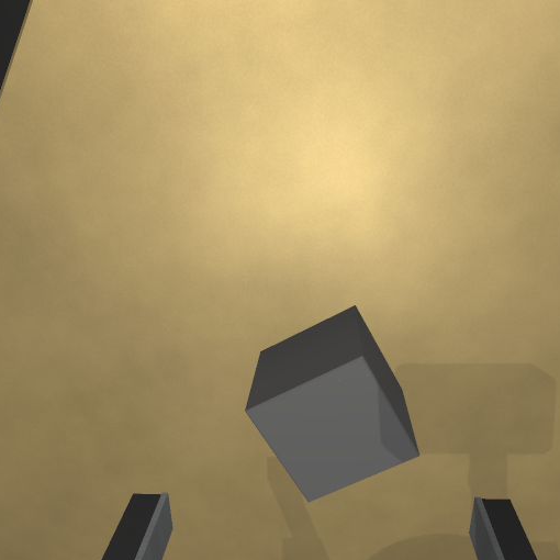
1. How far across, left or right, is the spot at column 519, row 413 from the jaws? (in centimeters)
right 9.9 cm
2. Report the distance the cube at column 331, row 406 lies ahead of the fingertips along the gripper's heading. (in centimeters)
5.2 cm
3. Looking at the gripper, is the spot at column 494, row 486 off to its left or its right?
right
4. From the fingertips, how would one move along the gripper's axes to arrive at the spot at column 367, row 395? (in centimeters)
right 1.7 cm, up 0.5 cm and forward 5.2 cm
5. Along the gripper's pointing direction, would the spot at column 494, row 486 lie beyond a 24 cm advance? True or false?
false
